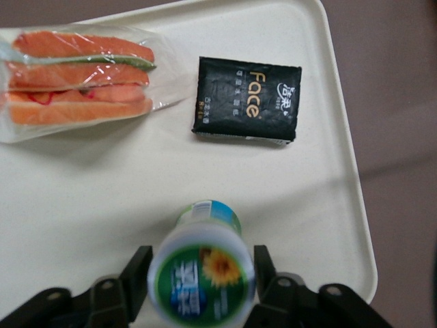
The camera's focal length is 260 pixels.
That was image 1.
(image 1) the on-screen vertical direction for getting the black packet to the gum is down
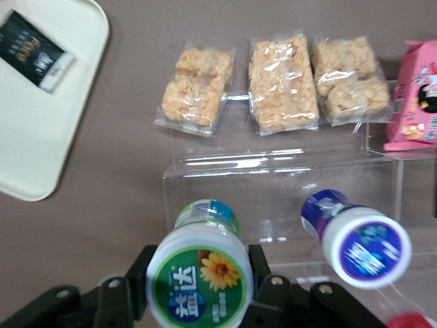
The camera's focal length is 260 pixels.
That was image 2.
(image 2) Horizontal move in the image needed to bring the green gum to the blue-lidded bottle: right.
